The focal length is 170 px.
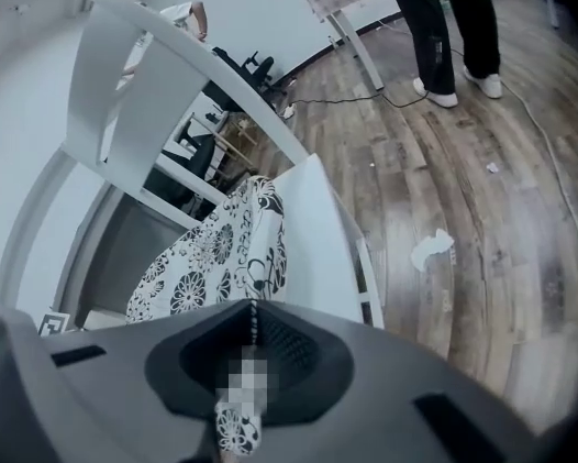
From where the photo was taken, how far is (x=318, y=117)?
1050mm

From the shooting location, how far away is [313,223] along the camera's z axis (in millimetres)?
233

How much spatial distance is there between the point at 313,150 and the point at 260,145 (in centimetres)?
63.2

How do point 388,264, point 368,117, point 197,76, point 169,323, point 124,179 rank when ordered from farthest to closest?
1. point 368,117
2. point 388,264
3. point 124,179
4. point 197,76
5. point 169,323

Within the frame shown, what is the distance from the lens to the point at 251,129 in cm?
152.6

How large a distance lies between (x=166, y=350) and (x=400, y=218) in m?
0.69

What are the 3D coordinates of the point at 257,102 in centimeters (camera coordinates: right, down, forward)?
(-3.9, -18.2, 19.4)

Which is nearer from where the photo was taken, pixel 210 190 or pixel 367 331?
pixel 367 331

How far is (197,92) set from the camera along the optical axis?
0.537 ft

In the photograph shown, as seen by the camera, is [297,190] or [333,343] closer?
[333,343]

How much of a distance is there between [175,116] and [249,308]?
0.28 metres

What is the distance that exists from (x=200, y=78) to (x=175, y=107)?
59 mm

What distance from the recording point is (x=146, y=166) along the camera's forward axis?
0.776ft

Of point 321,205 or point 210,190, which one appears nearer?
point 321,205

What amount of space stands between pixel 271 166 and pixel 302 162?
3.055 ft

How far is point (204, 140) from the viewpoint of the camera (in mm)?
974

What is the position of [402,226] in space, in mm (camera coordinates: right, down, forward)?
(405, -15, 546)

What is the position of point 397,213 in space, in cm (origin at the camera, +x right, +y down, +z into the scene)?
(40.0, -6.0, 56.9)

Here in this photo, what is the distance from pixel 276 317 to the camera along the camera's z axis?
0.08 m

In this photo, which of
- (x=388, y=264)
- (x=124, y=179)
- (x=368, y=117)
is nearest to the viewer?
(x=124, y=179)

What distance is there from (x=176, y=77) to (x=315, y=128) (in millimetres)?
1060

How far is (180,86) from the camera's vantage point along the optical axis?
149 mm

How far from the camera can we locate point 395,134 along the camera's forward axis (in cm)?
66.7
